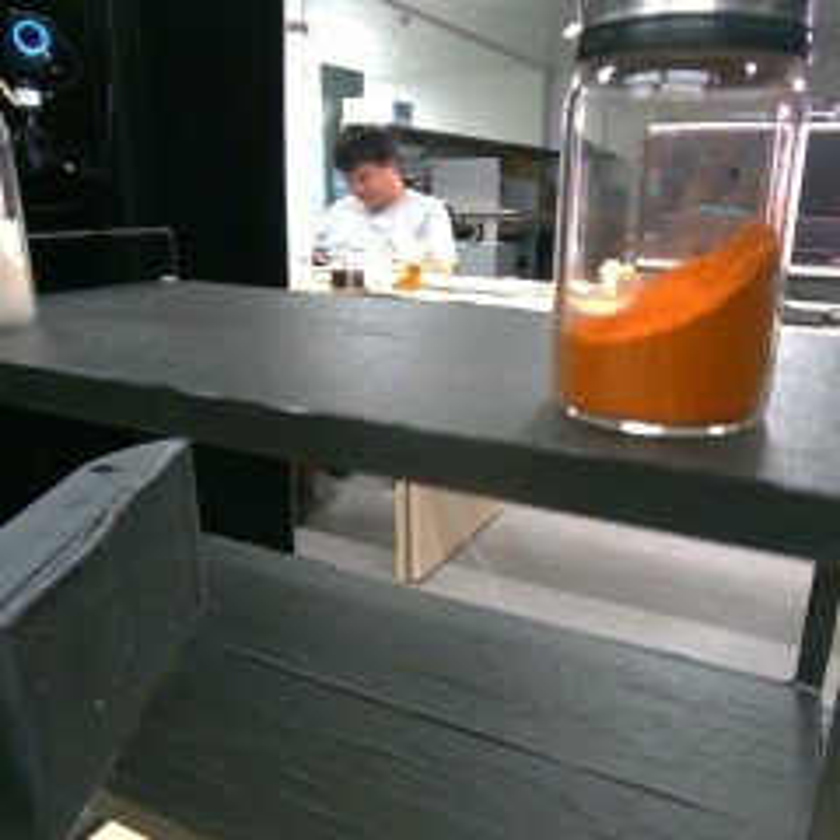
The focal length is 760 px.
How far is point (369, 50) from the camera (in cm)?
481.9
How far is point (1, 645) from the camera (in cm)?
5.9
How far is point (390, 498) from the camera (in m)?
2.434
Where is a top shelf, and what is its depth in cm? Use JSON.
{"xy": [386, 397], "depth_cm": 21.1}
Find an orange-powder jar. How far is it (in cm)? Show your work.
Position in the image: (680, 218)
Edge pixels: (557, 207), (788, 223)
Size in the image = sqrt((788 - 557)^2 + (223 - 207)^2) = 232 px
Actual size: about 5.3 cm
Distance from the camera = focal length * actual size / size in the image = 760 * 5.3 / 232 = 17.4 cm
